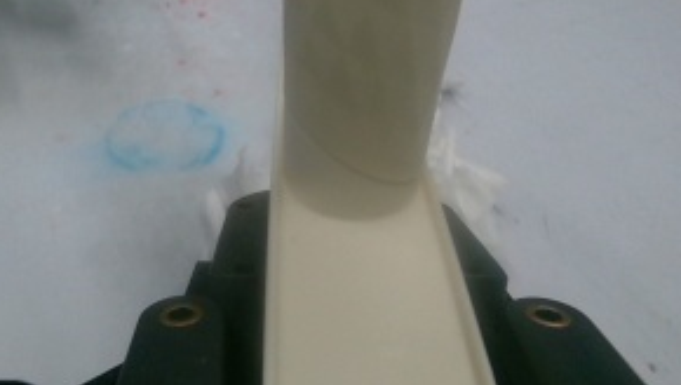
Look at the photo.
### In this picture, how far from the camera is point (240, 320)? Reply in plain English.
The camera's distance to point (240, 320) comes out to 77 millimeters.

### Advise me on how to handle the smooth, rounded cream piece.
Grip it firmly around its sides.

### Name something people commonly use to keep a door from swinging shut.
A doorstop

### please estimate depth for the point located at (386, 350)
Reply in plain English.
The point located at (386, 350) is at a depth of 72 millimeters.

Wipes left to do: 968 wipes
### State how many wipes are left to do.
968 wipes

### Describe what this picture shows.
A smooth cream cylinder-like shape and a flat cream piece sit between black gripper parts, above a whitish surface with a blue ring mark and some small red specks.

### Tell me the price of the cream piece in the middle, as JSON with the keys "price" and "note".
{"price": null, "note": "The price can't be told from the photo."}

